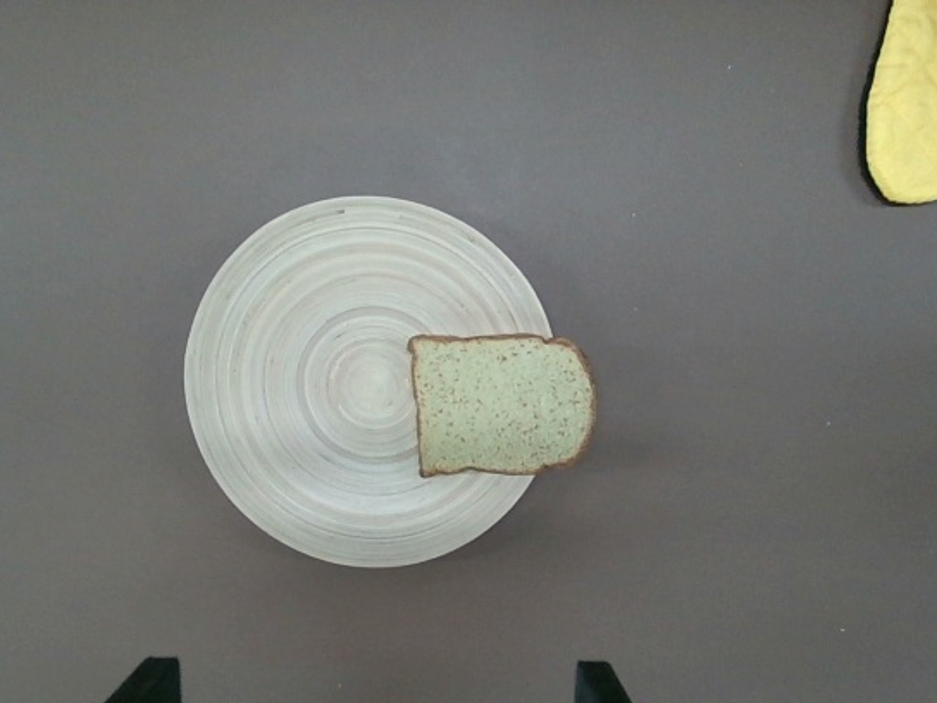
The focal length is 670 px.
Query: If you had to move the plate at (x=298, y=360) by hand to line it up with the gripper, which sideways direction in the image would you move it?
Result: Right
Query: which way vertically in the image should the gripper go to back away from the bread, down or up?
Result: Down
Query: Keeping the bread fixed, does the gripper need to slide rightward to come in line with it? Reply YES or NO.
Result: YES
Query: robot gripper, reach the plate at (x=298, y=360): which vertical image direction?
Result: Up
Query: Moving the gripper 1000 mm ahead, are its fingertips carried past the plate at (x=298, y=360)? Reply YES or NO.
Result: YES
